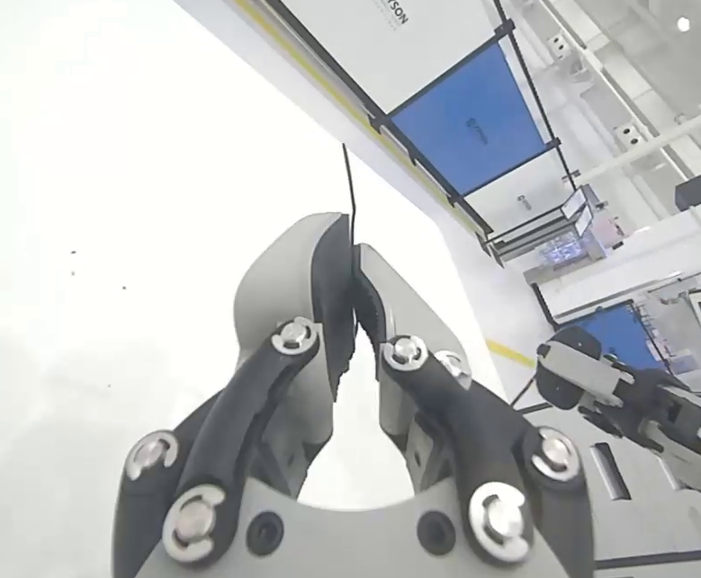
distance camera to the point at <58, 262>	0.19 m
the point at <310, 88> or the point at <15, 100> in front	The point at <15, 100>
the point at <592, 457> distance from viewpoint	1.03 m
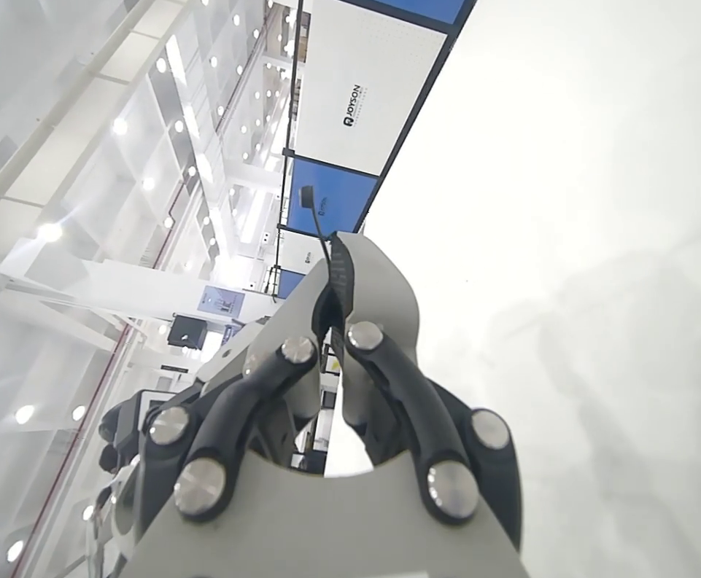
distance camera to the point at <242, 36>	7.90 m
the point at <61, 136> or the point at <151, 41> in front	The point at <61, 136>
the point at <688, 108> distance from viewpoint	0.11 m
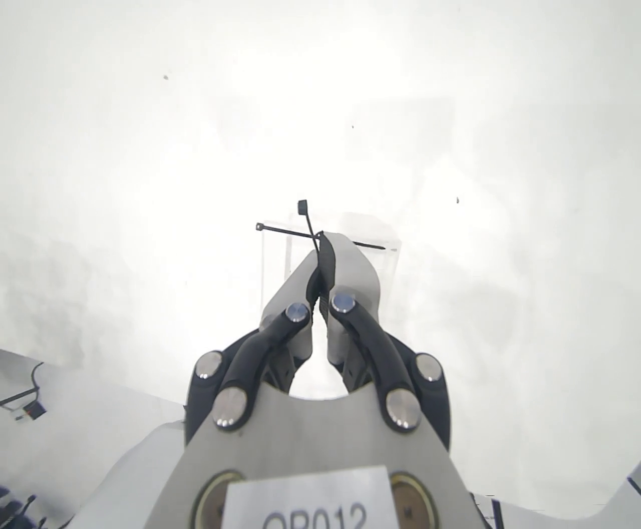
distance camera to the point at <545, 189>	0.15 m
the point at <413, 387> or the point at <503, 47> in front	The point at <413, 387>
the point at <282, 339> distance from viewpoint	0.07 m
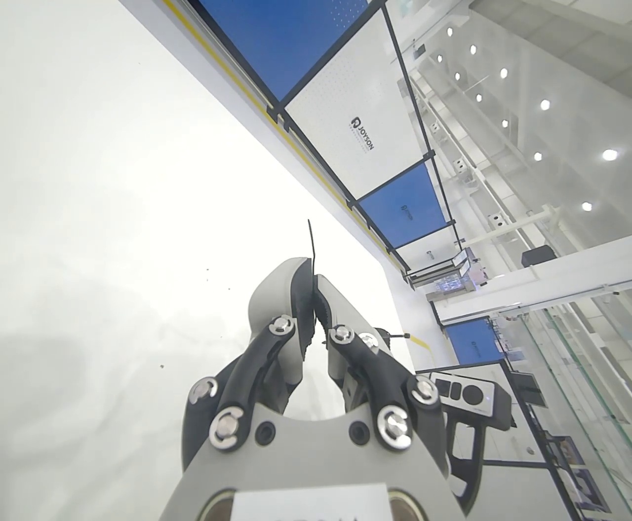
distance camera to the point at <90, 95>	0.19 m
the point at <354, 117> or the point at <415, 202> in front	The point at <354, 117>
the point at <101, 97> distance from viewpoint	0.19 m
